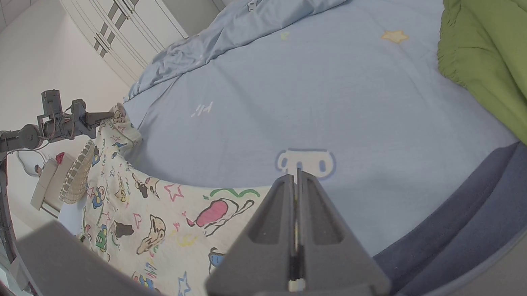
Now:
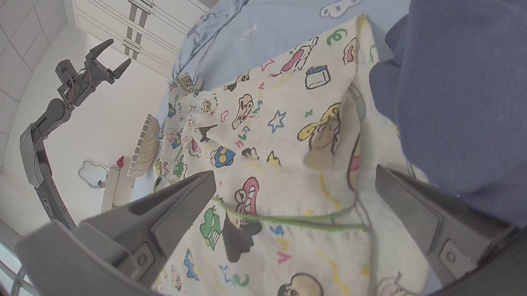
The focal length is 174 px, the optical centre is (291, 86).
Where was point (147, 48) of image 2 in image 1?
[116, 50]
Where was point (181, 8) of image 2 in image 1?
[160, 24]
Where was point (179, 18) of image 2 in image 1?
[155, 33]
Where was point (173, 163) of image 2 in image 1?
[95, 229]
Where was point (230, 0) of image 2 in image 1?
[201, 46]
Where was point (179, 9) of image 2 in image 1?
[157, 24]
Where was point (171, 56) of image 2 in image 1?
[137, 67]
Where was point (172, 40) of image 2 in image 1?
[143, 52]
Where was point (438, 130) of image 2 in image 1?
out of view
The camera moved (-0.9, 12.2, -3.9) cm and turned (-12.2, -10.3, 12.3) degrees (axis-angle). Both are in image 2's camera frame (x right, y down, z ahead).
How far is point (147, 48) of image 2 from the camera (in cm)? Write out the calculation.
Match in image 1: (116, 50)
Lens distortion: too large to triangulate
Depth by eye ~ 160.9 cm
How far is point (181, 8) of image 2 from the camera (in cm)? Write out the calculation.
Match in image 1: (160, 24)
Lens distortion: too large to triangulate
Depth by eye ~ 119.9 cm
